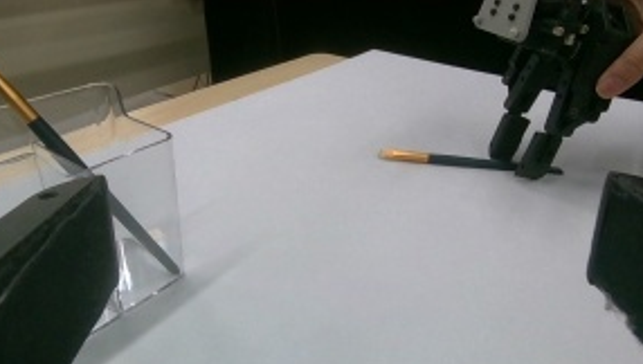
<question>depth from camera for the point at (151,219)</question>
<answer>24.3 centimetres</answer>
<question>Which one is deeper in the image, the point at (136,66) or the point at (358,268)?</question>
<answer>the point at (136,66)</answer>
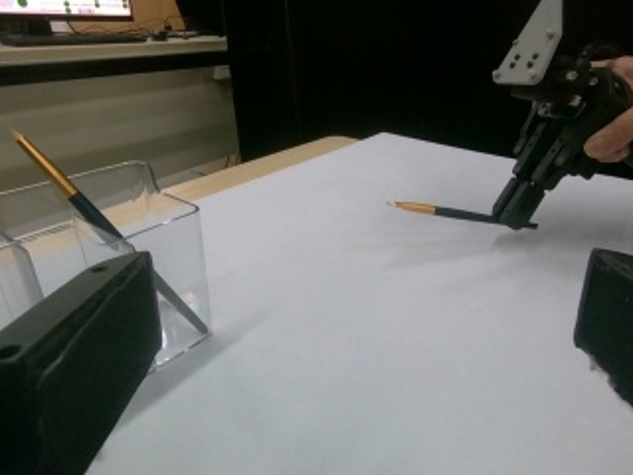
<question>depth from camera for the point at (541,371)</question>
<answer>24.8 centimetres</answer>
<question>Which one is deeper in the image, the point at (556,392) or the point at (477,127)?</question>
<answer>the point at (477,127)</answer>
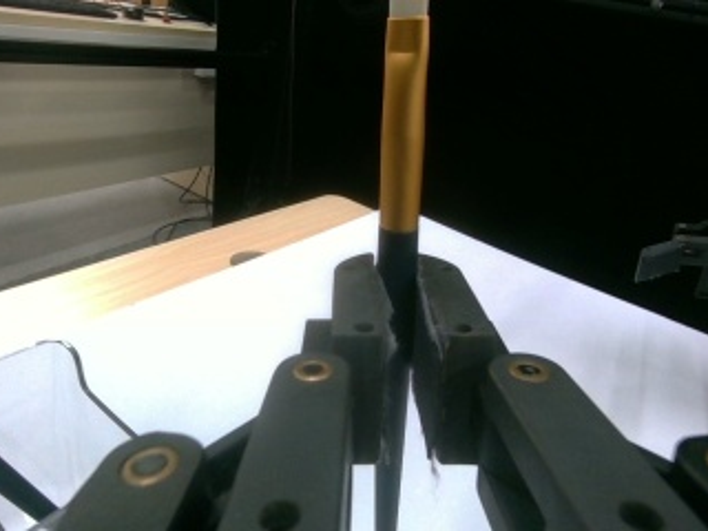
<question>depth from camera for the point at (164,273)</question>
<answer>45.5 centimetres</answer>
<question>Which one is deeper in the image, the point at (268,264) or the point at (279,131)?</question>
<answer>the point at (279,131)</answer>
